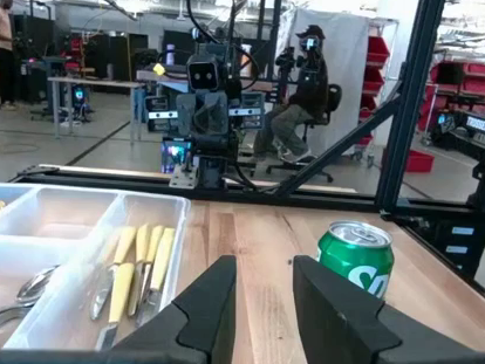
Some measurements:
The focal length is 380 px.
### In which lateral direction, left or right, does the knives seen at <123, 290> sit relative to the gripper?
left

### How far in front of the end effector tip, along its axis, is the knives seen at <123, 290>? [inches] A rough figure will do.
10 inches

